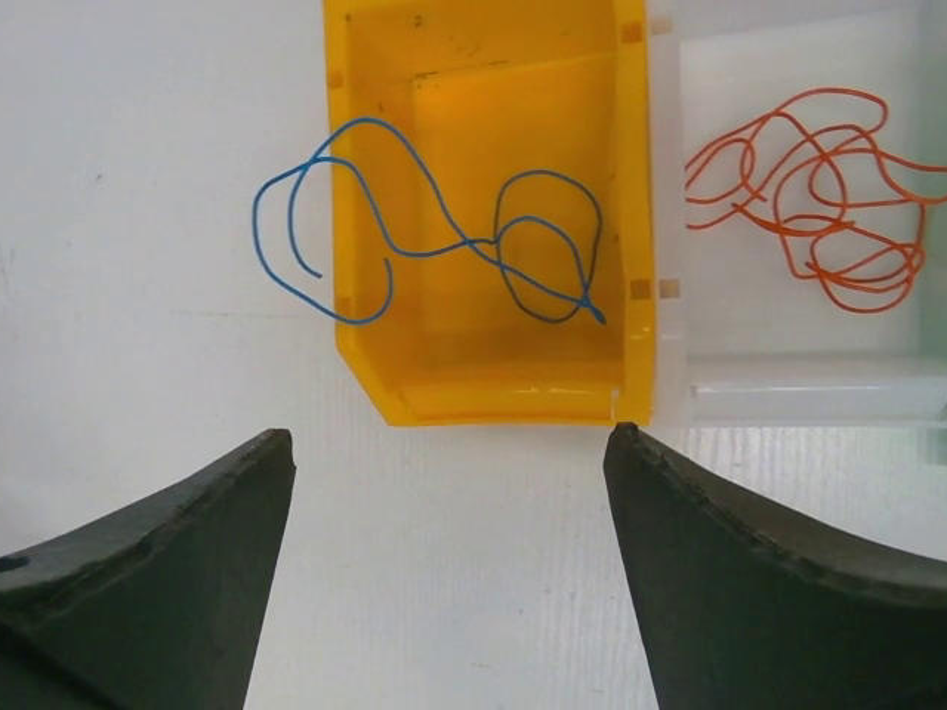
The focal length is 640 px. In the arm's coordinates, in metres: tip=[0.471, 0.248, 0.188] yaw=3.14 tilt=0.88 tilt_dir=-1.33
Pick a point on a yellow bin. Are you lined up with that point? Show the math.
Yellow bin: at (506, 80)
Where the gripper would land if lowered vertically: (527, 386)
Gap right in the image ≈ -0.016 m
Gap up in the image ≈ 0.142 m
Image right, in the arm's axes = (cos(yaw), sin(yaw)) = (cos(3.14), sin(3.14)) = (-1.000, 0.002)
Image up, in the arm's axes = (-sin(yaw), cos(yaw)) = (-0.002, -1.000)
Move = gap right × image right + gap up × image up = -0.016 × (-1.000, 0.002) + 0.142 × (-0.002, -1.000) = (0.016, -0.142) m
Target = tip + move = (0.471, 0.248) + (0.016, -0.142) = (0.487, 0.106) m
Length of the move = √(0.016² + (-0.142)²) = 0.143 m
Lined up (within 0.02 m)? 0.143 ≥ 0.02, so no
